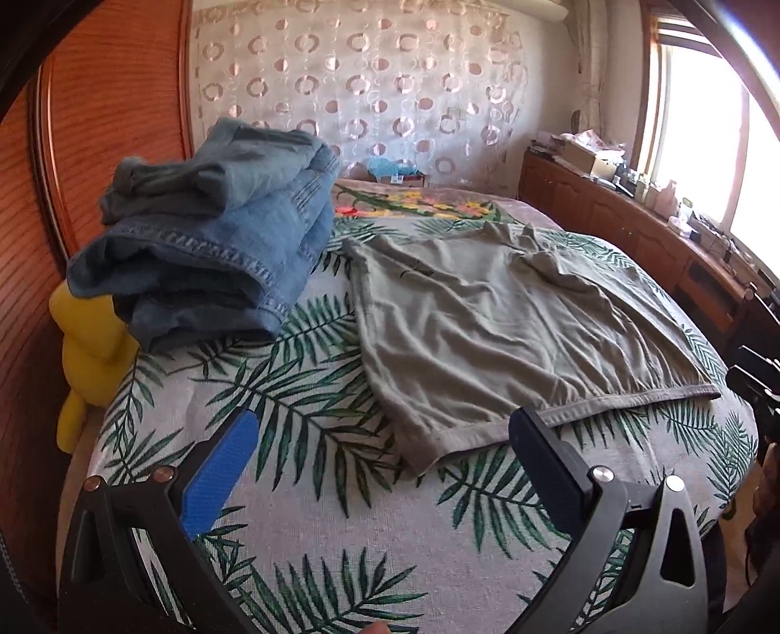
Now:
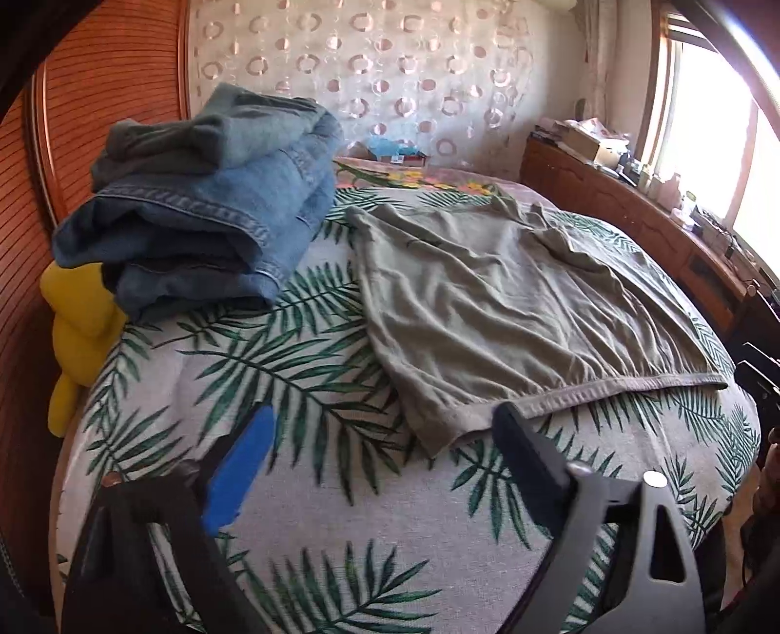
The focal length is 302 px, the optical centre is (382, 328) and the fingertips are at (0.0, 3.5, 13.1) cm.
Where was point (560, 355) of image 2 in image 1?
[543, 379]
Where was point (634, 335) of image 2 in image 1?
[622, 353]
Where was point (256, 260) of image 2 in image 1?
[259, 297]
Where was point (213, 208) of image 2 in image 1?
[219, 250]
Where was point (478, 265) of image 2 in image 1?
[468, 293]
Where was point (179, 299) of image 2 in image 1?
[189, 330]
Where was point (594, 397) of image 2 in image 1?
[576, 417]
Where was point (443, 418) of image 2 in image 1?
[427, 441]
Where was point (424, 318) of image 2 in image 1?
[414, 347]
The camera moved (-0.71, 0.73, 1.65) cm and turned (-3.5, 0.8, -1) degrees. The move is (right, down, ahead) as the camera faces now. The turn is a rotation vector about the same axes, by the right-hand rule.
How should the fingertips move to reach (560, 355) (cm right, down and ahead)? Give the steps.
Match in image 1: (543, 379)
Lens distortion: too large to triangulate
Depth by eye: about 16.4 cm
Right of the camera: about 11.0 cm
Down from the camera: about 1.7 cm
From the fingertips = (right, down, depth) - fingertips = (11.0, 1.7, 16.4) - (0.0, 3.5, 13.1) = (11.0, -1.8, 3.3) cm
Would the fingertips close on that exact spot? no
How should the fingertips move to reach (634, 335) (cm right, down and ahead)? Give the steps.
Match in image 1: (622, 353)
Lens distortion: too large to triangulate
Depth by eye: about 18.8 cm
Right of the camera: about 21.2 cm
Down from the camera: about 0.6 cm
From the fingertips = (right, down, depth) - fingertips = (21.2, 0.6, 18.8) - (0.0, 3.5, 13.1) = (21.2, -2.9, 5.7) cm
Would the fingertips close on that exact spot? no
